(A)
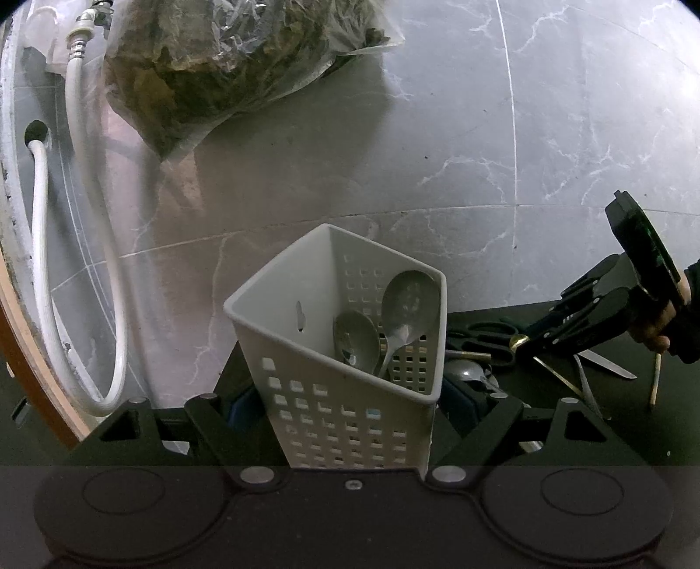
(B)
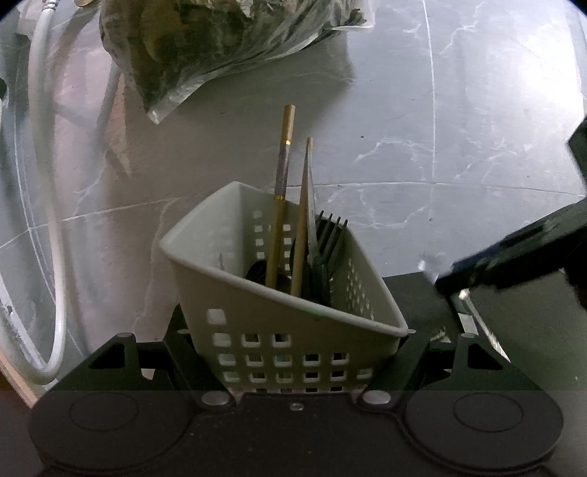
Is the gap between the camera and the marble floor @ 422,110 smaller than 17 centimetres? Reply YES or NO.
NO
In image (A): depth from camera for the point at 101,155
31.6 centimetres
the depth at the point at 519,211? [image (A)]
33.0 centimetres
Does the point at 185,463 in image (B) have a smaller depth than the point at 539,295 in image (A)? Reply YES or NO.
YES
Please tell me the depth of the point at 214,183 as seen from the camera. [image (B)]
34.9 centimetres
